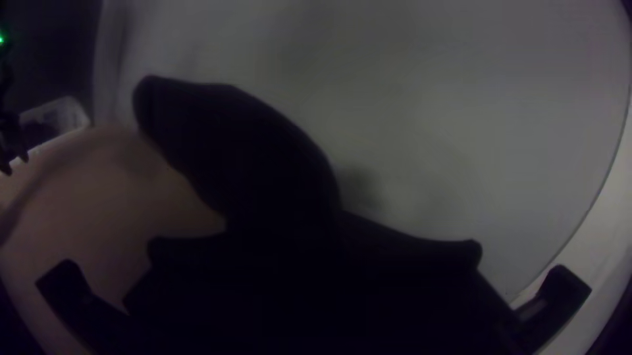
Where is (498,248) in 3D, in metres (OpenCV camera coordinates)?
(0.482, 0.261, 0.410)

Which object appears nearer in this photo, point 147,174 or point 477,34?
point 477,34

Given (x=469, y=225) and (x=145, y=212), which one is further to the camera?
(x=469, y=225)

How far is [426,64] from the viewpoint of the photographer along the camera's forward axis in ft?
1.159

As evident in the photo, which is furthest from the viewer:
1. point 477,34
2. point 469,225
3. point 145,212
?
point 469,225

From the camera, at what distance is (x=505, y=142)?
1.121 ft

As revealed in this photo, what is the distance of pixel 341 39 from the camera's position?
38.8 cm

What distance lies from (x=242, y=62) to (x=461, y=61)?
0.457 meters

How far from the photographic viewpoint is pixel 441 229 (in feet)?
1.473

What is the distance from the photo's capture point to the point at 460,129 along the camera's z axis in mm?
369

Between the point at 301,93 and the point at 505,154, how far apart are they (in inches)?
17.73

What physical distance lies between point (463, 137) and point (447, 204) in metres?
0.152

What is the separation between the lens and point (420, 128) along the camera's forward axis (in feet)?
1.304

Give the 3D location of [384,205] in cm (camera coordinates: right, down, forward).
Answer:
(14.9, 12.1, 47.6)

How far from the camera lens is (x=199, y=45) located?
49.2cm

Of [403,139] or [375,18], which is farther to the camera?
[403,139]

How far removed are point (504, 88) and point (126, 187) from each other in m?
0.815

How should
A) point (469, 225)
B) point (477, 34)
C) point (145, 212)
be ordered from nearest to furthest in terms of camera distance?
point (477, 34) → point (145, 212) → point (469, 225)

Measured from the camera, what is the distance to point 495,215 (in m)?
0.392

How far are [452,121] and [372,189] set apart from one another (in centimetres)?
22.0

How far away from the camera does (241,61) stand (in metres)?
0.470

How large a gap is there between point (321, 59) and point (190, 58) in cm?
37.8

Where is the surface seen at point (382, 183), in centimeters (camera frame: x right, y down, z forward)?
(13.9, 7.0, 46.0)
